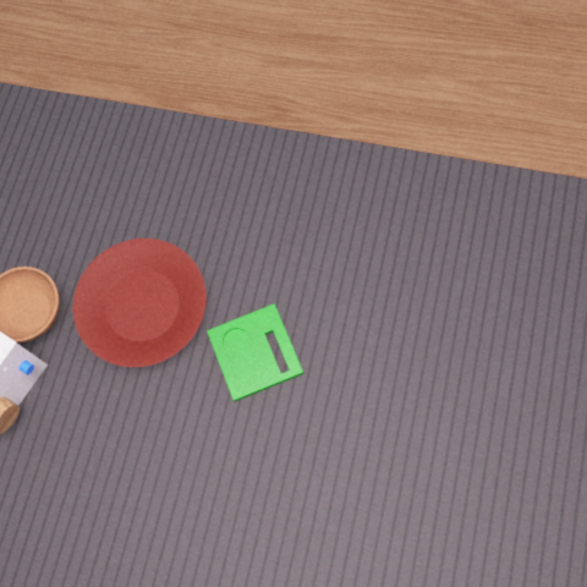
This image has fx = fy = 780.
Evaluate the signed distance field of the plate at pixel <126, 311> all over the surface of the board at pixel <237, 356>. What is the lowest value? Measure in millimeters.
12 mm
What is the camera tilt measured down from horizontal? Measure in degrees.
71°
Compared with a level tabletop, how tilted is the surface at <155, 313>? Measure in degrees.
0°
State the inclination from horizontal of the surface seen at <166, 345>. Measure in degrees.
27°
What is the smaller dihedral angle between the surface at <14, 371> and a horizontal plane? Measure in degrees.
89°
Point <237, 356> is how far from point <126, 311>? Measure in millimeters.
131 mm
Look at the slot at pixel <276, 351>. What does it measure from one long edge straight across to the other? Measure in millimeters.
10 mm
